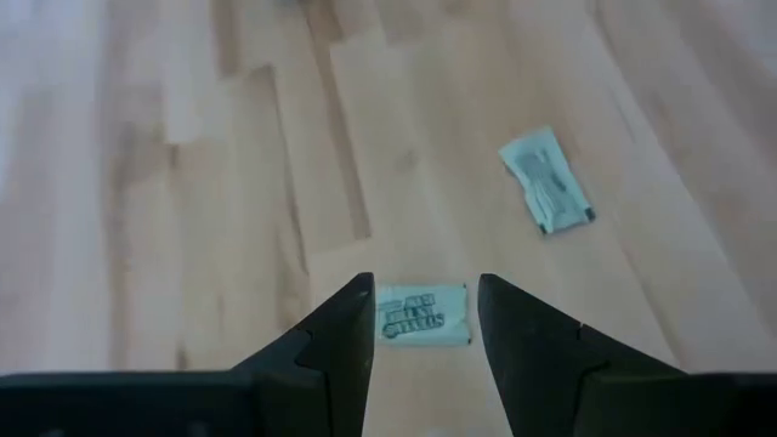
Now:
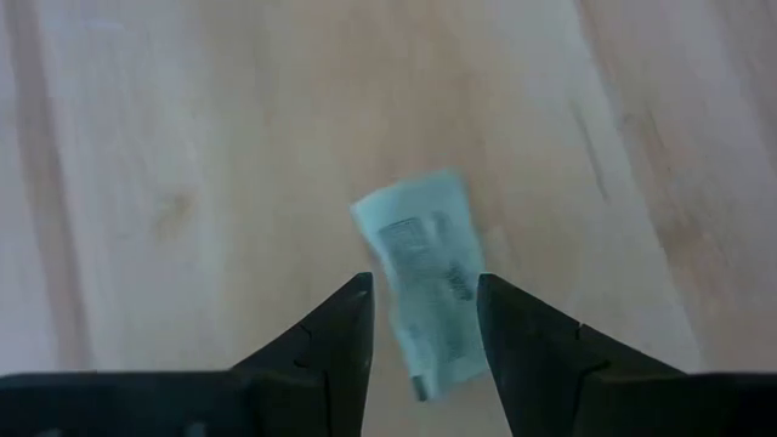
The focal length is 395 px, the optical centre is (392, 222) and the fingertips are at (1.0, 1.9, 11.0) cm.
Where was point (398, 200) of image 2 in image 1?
[521, 145]
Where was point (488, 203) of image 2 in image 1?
[570, 145]
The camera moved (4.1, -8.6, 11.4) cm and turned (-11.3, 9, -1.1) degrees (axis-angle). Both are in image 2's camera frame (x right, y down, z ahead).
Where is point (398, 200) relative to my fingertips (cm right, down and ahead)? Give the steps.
Same point in image 1: (521, 145)
Lens distortion: small
With the camera's turn undone = (521, 145) rotated by (11.3, -9, 1.1) degrees = (463, 67)
Parallax in y = 67 − 200 = -133 px
Pixels from centre = 67 − 222 = -155 px
Depth = (focal length × move down − pixels from centre × move ahead) ÷ parallax = (395 × (-8.6) − (-155) × 11.4) ÷ (-133) = (-3397 − (-1767)) ÷ (-133) = -1630 ÷ (-133) = 12.3 cm
Right of the camera = (x − centre x) × depth ÷ focal length = (398 − 392) × 12.3 ÷ 395 = 0.2 cm
Down from the camera = (y − centre y) × depth ÷ focal length = (200 − 222) × 12.3 ÷ 395 = -0.7 cm
Offset = (right, down, depth) − fingertips = (0.2, -0.7, 12.3) − (1.0, 1.9, 11.0) = (-0.8, -2.6, 1.3) cm
Between the fingers? no
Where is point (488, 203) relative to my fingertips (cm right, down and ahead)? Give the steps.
Same point in image 1: (570, 145)
Lens distortion: small
With the camera's turn undone = (570, 145) rotated by (11.3, -9, 1.1) degrees = (510, 70)
Parallax in y = 70 − 203 = -133 px
Pixels from centre = 70 − 222 = -152 px
Depth = (focal length × move down − pixels from centre × move ahead) ÷ parallax = (395 × (-8.6) − (-152) × 11.4) ÷ (-133) = (-3397 − (-1732.8)) ÷ (-133) = -1664.2 ÷ (-133) = 12.5 cm
Right of the camera = (x − centre x) × depth ÷ focal length = (488 − 392) × 12.5 ÷ 395 = 3.0 cm
Down from the camera = (y − centre y) × depth ÷ focal length = (203 − 222) × 12.5 ÷ 395 = -0.6 cm
Offset = (right, down, depth) − fingertips = (3.0, -0.6, 12.5) − (1.0, 1.9, 11.0) = (2.0, -2.5, 1.5) cm
Between the fingers? no
